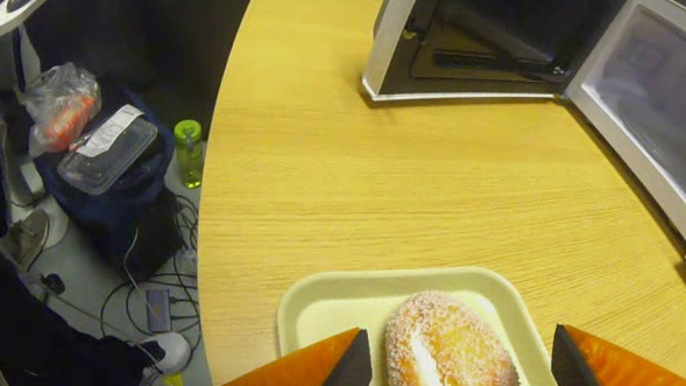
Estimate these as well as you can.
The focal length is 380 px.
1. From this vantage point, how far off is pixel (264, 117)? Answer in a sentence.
It's about 32 centimeters away.
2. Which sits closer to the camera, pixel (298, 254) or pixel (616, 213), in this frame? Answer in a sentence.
Pixel (298, 254) is closer.
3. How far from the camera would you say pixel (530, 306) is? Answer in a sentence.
The depth is 22 centimeters.
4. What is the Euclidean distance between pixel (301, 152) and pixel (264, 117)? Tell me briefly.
Close to 6 centimeters.
